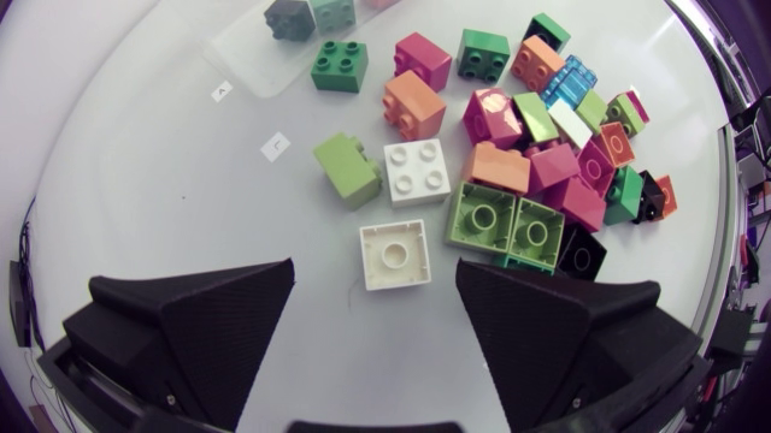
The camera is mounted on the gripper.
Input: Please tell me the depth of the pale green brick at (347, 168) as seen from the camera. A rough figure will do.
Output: 5 inches
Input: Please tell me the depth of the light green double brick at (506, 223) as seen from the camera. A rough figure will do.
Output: 5 inches
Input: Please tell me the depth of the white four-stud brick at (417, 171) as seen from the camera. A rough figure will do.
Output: 6 inches
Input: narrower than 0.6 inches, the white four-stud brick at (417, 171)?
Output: Nope
